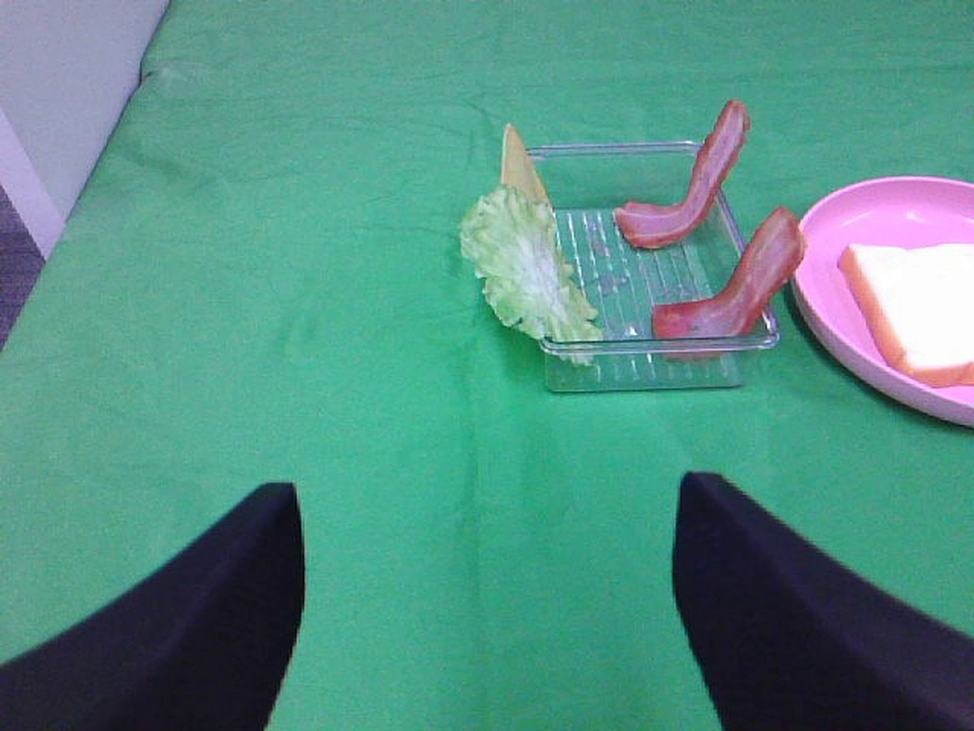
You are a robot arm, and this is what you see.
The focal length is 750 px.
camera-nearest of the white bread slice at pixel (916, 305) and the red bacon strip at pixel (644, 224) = The white bread slice
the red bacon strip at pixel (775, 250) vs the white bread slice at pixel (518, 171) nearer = The red bacon strip
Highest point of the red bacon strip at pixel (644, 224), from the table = 9.0 centimeters
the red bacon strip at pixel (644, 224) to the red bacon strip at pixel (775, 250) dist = 13.9 centimeters
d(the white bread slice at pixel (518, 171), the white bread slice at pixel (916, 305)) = 25.9 centimeters
